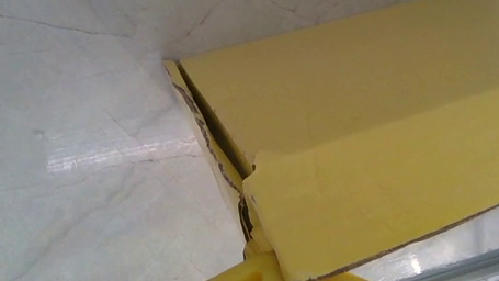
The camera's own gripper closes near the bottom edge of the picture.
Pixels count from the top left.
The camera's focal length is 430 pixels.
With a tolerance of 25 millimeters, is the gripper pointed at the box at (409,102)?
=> No
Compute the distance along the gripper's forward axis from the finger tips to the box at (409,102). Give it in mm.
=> About 51 millimeters
